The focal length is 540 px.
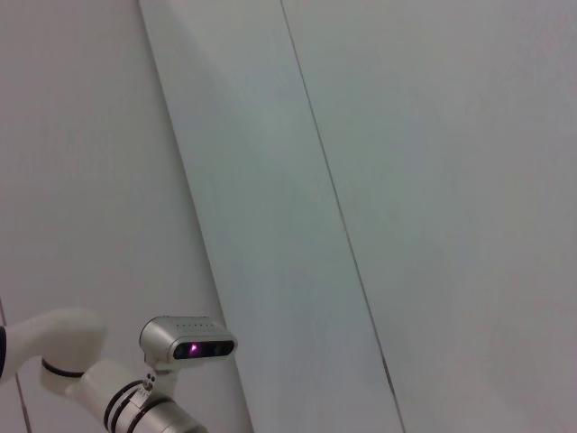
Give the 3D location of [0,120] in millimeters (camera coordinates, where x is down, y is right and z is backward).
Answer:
(-164, -495, -928)

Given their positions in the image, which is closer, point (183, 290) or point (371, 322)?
point (371, 322)

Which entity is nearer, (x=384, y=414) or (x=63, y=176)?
(x=384, y=414)

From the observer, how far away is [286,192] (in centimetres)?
83.7

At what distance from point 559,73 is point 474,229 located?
0.576ft

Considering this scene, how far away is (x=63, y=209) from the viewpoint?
0.953 meters

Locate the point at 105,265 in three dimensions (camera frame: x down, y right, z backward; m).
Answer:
(0.085, -0.333, -0.970)

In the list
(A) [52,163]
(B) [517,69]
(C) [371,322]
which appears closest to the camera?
(B) [517,69]

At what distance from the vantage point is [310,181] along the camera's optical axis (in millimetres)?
786

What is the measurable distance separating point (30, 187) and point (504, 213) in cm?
76.2

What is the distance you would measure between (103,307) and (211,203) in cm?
26.3

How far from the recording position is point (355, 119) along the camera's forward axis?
70.0 centimetres

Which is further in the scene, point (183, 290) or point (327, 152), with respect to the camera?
point (183, 290)

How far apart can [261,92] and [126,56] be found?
14.44 inches

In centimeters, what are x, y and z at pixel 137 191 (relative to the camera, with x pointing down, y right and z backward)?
(-4.9, -29.4, -102.5)

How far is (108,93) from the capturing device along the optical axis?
103.2cm

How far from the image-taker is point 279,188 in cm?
84.8

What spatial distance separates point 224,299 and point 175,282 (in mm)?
98

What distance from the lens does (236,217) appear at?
0.958 metres

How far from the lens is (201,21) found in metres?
0.944

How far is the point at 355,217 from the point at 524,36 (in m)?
0.301

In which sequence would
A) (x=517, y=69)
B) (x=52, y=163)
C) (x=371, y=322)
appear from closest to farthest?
(x=517, y=69), (x=371, y=322), (x=52, y=163)

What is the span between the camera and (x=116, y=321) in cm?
96.1
